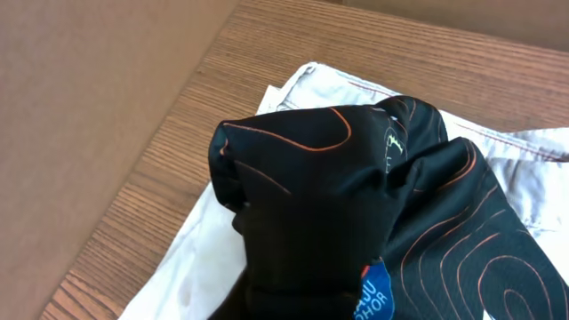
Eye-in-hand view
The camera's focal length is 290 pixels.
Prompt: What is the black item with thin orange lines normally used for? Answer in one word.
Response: Wearing

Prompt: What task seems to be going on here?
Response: Handling or sorting clothes

Prompt: Estimate the distance between the camera and the spot located at (307,90). (in cm) No need to be exact.
Response: 21 cm

Prompt: Tell me the distance from the camera to the spot at pixel (540,268). (in cm) No need to be exact.
Response: 15 cm

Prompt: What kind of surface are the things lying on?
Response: They are lying on a brown surface with a wood grain.

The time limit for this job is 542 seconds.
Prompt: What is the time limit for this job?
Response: 542 seconds

Prompt: how far is the spot at pixel (360,52) from the spot located at (307,90) in real life
(in cm) No need to be exact.
Response: 13 cm

